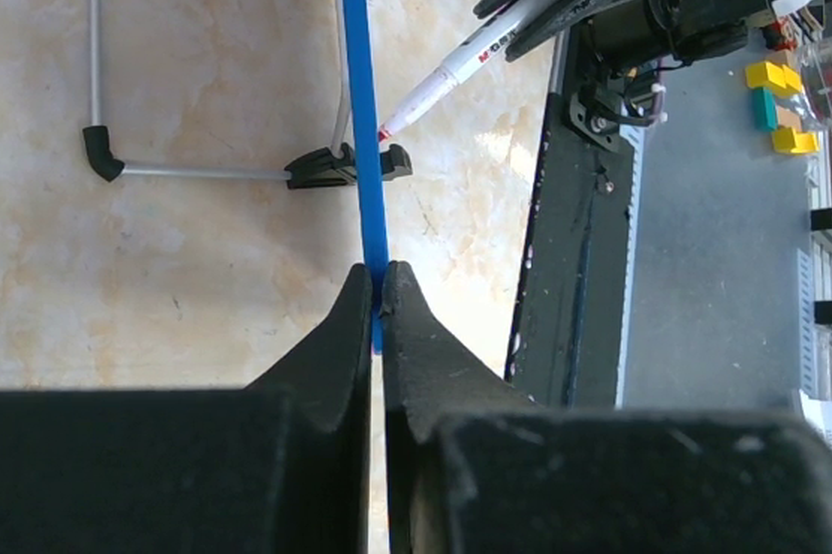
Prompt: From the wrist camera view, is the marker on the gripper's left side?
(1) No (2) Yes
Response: 1

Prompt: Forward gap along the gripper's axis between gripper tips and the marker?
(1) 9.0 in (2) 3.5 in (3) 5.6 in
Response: 2

